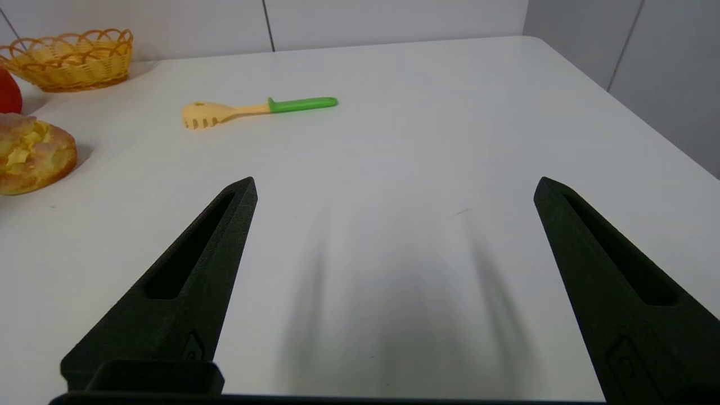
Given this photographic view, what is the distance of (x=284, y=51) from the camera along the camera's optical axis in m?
0.610

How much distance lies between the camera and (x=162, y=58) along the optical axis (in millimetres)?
613

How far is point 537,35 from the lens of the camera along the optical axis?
645 millimetres

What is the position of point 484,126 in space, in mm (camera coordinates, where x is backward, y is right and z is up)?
(-351, 119, 75)

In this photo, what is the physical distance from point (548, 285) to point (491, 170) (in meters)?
0.117

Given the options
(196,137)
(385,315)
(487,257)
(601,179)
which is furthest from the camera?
(196,137)

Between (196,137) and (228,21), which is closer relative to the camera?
(196,137)

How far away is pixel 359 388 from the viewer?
158 millimetres

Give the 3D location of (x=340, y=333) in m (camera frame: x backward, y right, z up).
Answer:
(-0.180, -0.010, -0.064)

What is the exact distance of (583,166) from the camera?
11.19 inches

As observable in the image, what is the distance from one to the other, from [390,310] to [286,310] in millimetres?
56

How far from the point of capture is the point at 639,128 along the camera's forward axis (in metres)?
0.328

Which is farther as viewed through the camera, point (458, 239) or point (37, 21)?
point (37, 21)

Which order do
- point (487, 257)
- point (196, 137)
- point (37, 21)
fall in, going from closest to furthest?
point (487, 257), point (196, 137), point (37, 21)

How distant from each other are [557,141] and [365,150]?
16.9 centimetres

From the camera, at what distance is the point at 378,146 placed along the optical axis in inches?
13.06

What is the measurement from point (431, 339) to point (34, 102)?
0.619 m

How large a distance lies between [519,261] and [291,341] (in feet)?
0.441

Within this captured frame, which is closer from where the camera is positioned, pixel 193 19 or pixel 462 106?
pixel 462 106

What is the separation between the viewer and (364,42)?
602mm

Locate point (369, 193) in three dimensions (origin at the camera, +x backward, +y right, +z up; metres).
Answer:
(-0.274, 0.007, 0.008)

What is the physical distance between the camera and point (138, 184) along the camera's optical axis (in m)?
0.307

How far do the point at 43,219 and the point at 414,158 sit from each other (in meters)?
0.296
